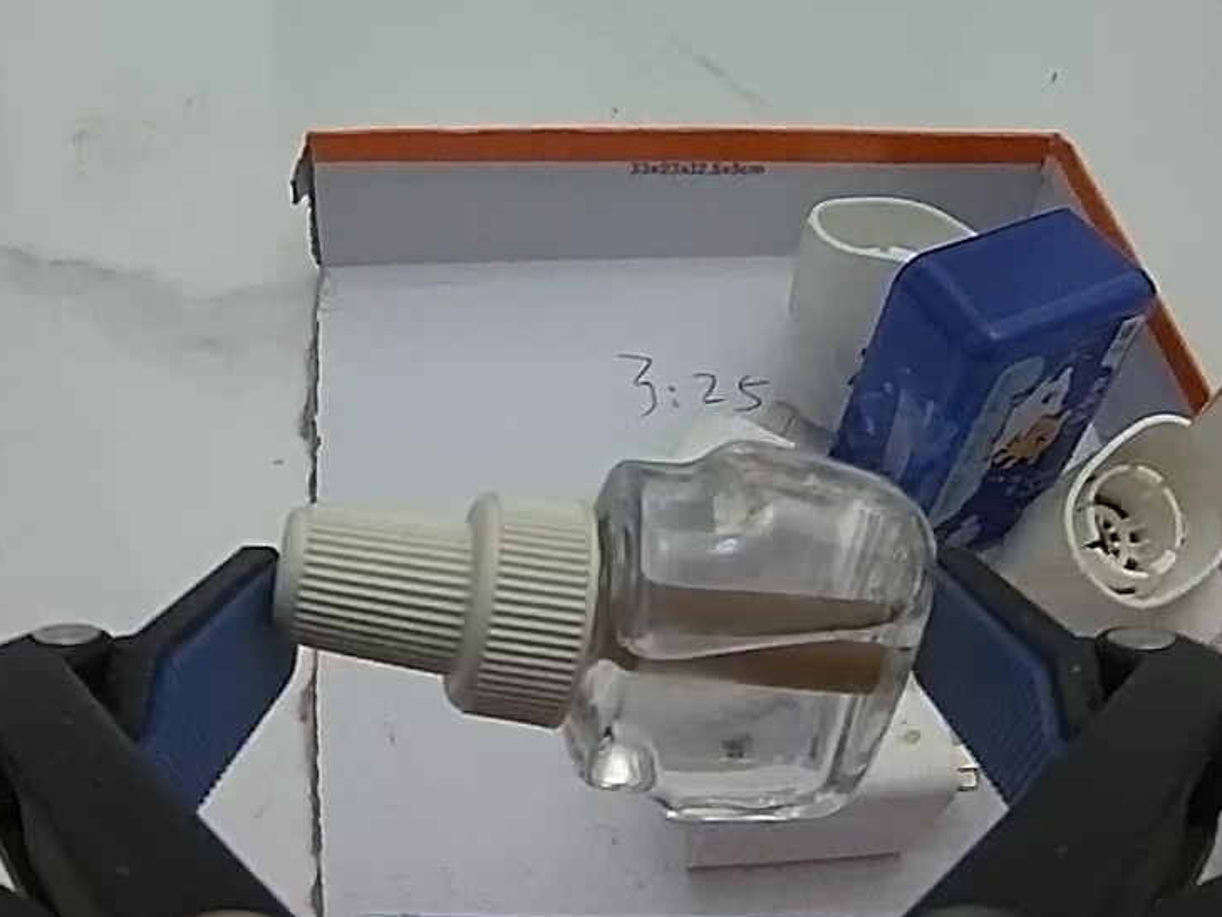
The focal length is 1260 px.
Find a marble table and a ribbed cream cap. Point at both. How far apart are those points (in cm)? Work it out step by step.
Marble table: pixel (25, 146), depth ≈ 39.5 cm
Ribbed cream cap: pixel (443, 592), depth ≈ 12.7 cm
Offset in the image plane ≈ 19.9 cm
Depth offset = 39.5 - 12.7 = 26.8 cm
Total distance = sqrt(offset in the image plane^2 + depth offset^2) = sqrt(19.9^2 + 26.8^2) = 33.4 cm
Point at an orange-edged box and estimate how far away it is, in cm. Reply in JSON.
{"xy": [698, 143], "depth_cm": 35.3}
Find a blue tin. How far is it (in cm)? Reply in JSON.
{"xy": [998, 383], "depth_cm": 25.3}
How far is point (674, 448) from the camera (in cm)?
33.1
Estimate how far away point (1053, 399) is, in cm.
27.3
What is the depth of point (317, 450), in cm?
32.0
